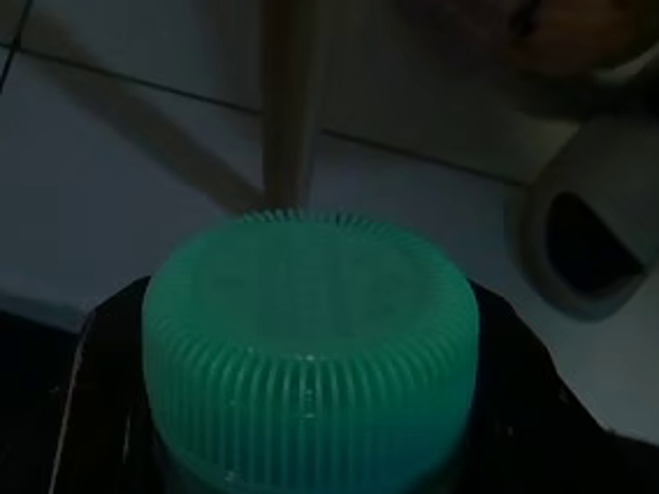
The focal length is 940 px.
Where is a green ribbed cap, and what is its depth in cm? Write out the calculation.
Position in the image: (312, 365)
Opposite edges: (145, 372), (476, 372)
Apparent size = 476 - 145 = 331 px
Real size ≈ 2.5 cm
Distance from the camera = focal length × real size / apparent size = 940 × 2.5 / 331 = 7.1 cm
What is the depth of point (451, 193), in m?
0.646
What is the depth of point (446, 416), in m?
0.068
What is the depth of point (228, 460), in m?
0.066
